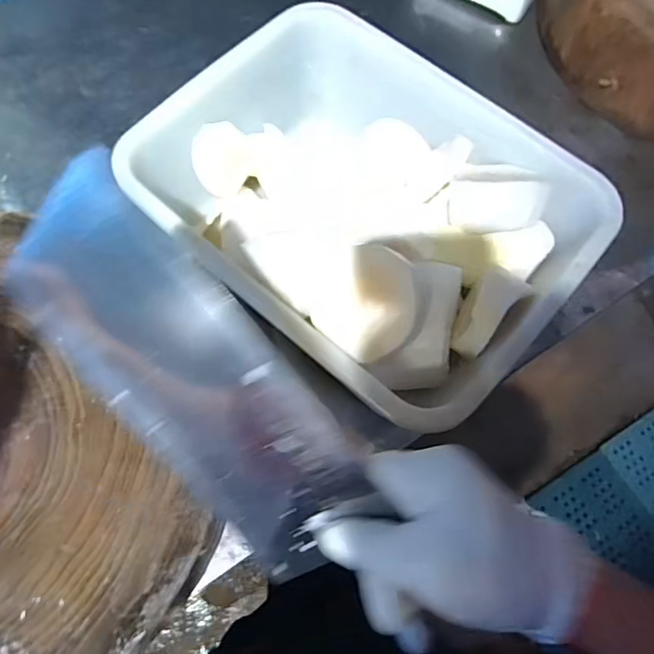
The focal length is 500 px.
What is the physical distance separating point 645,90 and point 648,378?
920mm

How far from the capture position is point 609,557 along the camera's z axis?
114.0cm

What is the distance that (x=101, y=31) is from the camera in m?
0.651

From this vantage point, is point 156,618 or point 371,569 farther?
point 156,618

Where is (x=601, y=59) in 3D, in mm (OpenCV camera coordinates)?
(317, -310, 631)

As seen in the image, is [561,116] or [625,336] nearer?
[561,116]

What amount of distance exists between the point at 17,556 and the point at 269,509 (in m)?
0.204

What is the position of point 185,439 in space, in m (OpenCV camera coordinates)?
(-0.081, 0.065, 0.273)

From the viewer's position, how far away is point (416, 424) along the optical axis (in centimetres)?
38.7

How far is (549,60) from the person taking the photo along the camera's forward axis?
0.698m

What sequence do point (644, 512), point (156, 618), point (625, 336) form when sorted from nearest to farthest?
1. point (156, 618)
2. point (644, 512)
3. point (625, 336)

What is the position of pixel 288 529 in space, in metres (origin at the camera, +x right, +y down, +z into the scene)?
(-0.022, 0.114, 0.272)

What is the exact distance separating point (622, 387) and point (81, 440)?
1.322m

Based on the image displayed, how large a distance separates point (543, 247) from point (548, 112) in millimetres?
253

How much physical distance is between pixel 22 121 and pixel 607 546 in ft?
4.501

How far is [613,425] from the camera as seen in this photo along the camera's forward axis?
1275 mm

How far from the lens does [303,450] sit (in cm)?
25.4

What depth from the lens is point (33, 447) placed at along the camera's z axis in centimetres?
35.7

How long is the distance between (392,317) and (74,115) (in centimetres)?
49.4

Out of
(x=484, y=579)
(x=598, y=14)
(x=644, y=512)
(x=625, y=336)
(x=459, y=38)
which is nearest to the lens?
(x=484, y=579)

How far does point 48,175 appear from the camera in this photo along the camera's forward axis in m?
0.576

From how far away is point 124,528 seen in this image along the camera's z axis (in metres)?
0.343

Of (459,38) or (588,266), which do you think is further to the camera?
(459,38)
